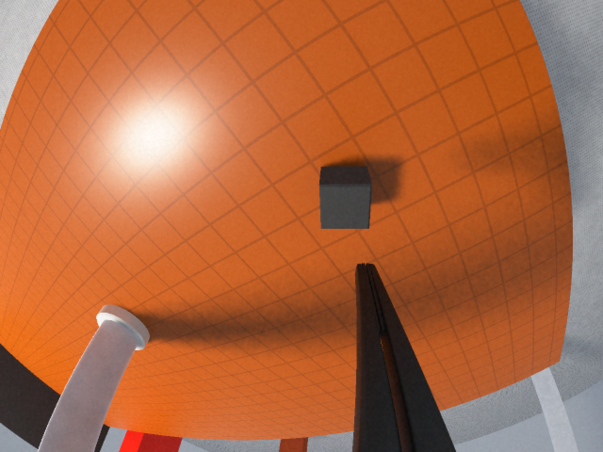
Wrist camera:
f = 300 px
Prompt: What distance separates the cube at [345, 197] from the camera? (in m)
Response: 0.197 meters

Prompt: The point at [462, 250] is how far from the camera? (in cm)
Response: 25.3 centimeters

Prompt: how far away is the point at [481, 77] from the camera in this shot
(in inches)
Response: 6.7 inches

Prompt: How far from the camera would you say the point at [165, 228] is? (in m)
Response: 0.273 meters

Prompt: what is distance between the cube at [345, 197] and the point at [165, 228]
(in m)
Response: 0.183 meters

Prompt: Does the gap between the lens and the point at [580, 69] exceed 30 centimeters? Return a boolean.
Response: true

